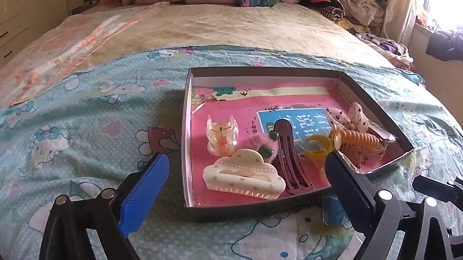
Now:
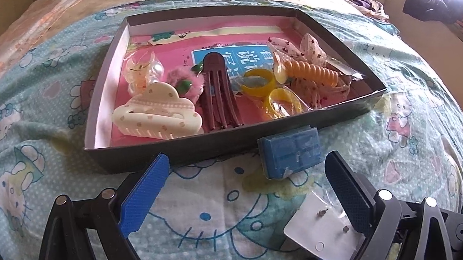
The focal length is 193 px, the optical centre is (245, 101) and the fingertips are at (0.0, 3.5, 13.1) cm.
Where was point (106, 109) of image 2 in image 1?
[188, 164]
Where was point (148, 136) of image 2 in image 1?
[234, 192]
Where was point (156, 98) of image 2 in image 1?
[244, 162]
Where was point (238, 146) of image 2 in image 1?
[305, 201]
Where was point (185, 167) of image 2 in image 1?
[267, 217]
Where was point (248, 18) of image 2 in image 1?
[300, 79]
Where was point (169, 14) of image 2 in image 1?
[231, 70]
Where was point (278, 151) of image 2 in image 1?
[339, 206]
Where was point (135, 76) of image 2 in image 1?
[217, 137]
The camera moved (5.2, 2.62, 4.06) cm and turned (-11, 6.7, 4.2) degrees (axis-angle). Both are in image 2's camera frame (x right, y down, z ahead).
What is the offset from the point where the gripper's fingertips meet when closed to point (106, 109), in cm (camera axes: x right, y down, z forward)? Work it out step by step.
Match in image 1: (188, 164)
Lens distortion: too large to triangulate
Depth by eye ~ 14.3 cm
Right of the camera ~ -12.7 cm
Down from the camera ~ 0.7 cm
Offset = (right, down, depth) - fingertips = (-12.7, 0.7, 14.3) - (0.0, 3.5, 13.1) = (-12.7, -2.8, 1.2) cm
Would closing now pinch that exact spot? no
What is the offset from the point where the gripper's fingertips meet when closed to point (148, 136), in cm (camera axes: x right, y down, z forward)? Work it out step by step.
Match in image 1: (234, 192)
Lens distortion: too large to triangulate
Depth by eye ~ 13.8 cm
Right of the camera ~ -7.7 cm
Down from the camera ~ 2.8 cm
Offset = (right, down, depth) - fingertips = (-7.7, 2.8, 13.8) - (0.0, 3.5, 13.1) = (-7.7, -0.7, 0.7) cm
Would closing now pinch that exact spot? no
